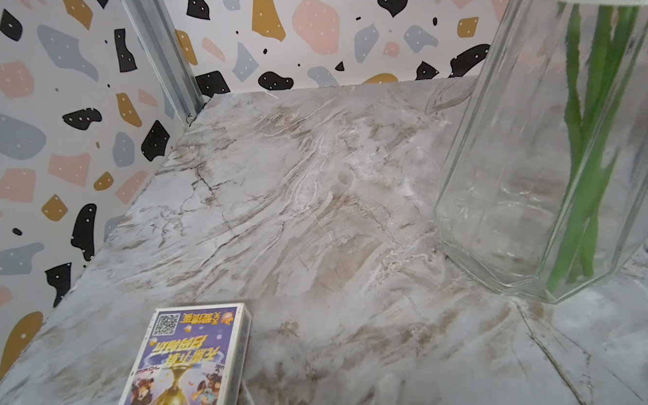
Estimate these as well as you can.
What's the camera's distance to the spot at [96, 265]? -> 26.7cm
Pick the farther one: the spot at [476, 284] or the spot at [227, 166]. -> the spot at [227, 166]
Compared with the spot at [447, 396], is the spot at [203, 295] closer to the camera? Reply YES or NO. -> NO
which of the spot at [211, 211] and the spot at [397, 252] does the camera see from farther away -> the spot at [211, 211]
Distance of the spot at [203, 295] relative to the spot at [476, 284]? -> 18.6cm
